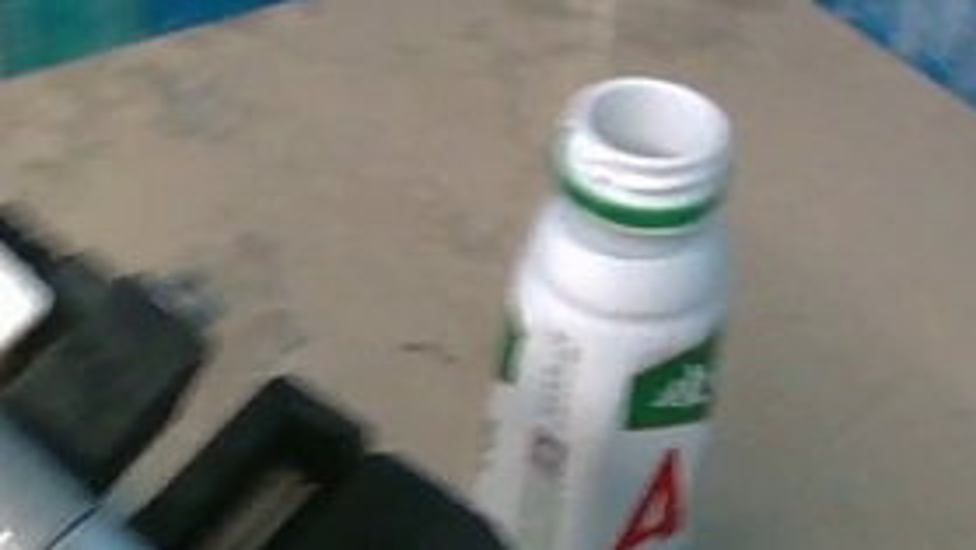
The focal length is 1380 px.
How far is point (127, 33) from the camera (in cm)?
74.8
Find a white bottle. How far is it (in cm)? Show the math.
Position in the image: (606, 401)
Opposite edges: (499, 363), (716, 401)
Apparent size = sqrt((716 - 499)^2 + (401 - 363)^2) = 220 px
Physical size ≈ 5.5 cm
Distance = focal length * physical size / apparent size = 1380 * 5.5 / 220 = 34.5 cm
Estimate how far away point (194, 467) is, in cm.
15.8
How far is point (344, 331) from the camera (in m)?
0.542
